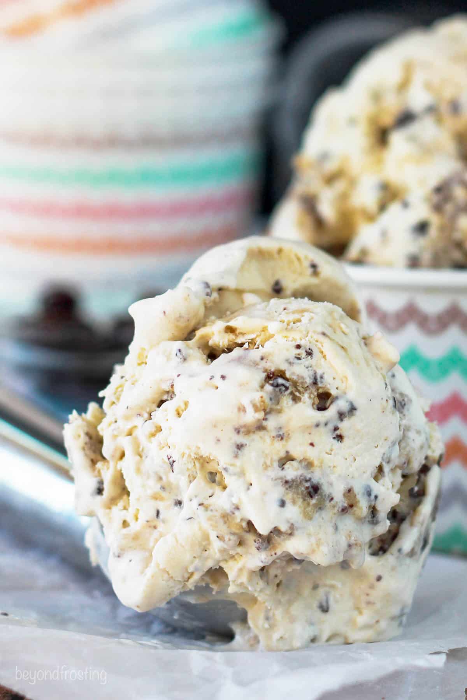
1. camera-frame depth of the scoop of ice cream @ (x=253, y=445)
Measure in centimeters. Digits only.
21.6
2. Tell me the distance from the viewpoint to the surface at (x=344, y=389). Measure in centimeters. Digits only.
22.0
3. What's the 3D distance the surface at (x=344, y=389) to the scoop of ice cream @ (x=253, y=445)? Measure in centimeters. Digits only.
1.9
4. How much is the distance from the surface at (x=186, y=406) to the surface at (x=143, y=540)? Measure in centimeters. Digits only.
2.6
